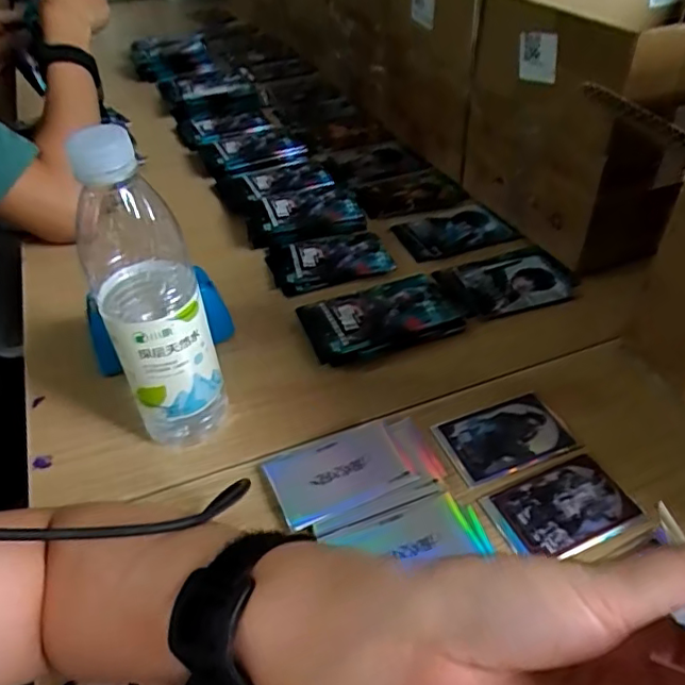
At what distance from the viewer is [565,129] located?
21.32 inches

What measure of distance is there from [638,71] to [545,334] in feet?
0.727

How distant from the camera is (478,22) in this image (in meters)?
0.631

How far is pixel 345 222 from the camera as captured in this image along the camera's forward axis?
653mm

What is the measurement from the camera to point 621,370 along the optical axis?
0.498m

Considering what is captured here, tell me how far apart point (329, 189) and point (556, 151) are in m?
0.255

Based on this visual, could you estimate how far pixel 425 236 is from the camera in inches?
25.86

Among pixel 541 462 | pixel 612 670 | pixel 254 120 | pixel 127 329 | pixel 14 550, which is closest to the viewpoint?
pixel 612 670

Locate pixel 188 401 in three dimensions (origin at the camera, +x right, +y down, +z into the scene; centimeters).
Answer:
(-10.6, 4.1, 42.4)

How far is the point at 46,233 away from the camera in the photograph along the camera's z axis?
0.672 m

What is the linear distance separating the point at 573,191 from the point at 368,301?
0.215m

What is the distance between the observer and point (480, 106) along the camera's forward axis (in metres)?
0.657

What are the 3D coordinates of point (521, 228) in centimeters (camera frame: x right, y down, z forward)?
(18.6, -11.9, 64.1)

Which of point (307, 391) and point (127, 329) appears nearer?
point (127, 329)

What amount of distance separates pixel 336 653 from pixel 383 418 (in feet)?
0.872

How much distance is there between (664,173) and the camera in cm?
55.8

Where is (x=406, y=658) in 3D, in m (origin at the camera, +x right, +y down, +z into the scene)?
(0.020, 0.100, 0.196)

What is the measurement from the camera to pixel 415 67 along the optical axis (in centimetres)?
77.8

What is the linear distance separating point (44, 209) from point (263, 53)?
72.7 cm

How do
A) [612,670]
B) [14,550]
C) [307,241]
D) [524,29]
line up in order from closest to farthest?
[612,670] < [14,550] < [524,29] < [307,241]

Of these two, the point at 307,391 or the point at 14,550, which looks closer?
the point at 14,550

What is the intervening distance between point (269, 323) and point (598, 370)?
0.283m

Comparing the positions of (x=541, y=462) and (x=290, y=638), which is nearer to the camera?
(x=290, y=638)
